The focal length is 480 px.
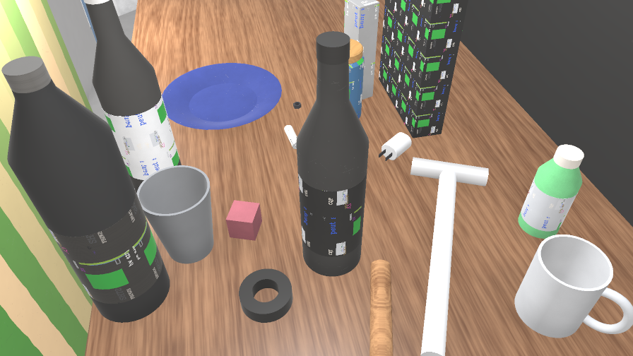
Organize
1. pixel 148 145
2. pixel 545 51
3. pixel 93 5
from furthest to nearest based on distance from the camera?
pixel 545 51 → pixel 148 145 → pixel 93 5

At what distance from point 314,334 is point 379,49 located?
671mm

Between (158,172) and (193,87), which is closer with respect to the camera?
(158,172)

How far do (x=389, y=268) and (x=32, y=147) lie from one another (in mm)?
397

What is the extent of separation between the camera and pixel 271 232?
651 mm

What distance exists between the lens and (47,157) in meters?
0.393

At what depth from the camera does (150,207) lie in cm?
58.6

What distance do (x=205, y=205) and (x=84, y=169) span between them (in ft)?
0.571

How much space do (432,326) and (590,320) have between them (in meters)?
0.173

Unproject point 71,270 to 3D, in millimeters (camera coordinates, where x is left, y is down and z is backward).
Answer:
(567, 214, -1100)

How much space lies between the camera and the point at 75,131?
0.401 meters

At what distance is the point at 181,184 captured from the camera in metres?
0.610

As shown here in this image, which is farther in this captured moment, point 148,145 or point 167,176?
point 148,145

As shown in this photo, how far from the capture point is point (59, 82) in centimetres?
121.9

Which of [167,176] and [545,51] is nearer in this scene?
[167,176]

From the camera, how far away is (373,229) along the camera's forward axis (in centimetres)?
65.2

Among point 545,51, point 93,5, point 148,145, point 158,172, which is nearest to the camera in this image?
point 93,5

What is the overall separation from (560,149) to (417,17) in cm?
27.9

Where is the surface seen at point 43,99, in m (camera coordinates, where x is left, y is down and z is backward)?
(0.220, -0.063, -0.383)

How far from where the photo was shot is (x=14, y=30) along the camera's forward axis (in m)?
1.006

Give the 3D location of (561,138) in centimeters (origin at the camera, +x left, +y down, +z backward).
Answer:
(-46.0, -7.4, -89.4)

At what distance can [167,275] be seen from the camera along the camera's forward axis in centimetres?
58.8

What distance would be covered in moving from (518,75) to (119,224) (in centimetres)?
85.3
